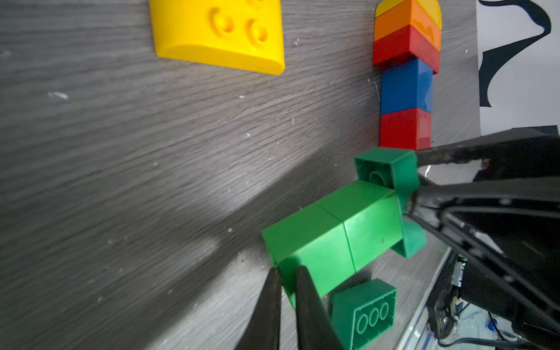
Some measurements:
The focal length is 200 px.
The lateral move that lines the hand up with the green block @ (x=362, y=317) is 0.06 meters to the right.
Relative to my fingers, the green lego brick @ (x=362, y=204) is on my right.
Along the gripper's pointing direction, the green lego brick @ (x=362, y=204) lies ahead of the fingertips by 0.02 meters.
Looking down the gripper's axis, the fingertips are behind the green block @ (x=362, y=317) by 0.02 meters.
To line the gripper up with the green block @ (x=362, y=317) in its own frame, it must move 0.07 meters down.
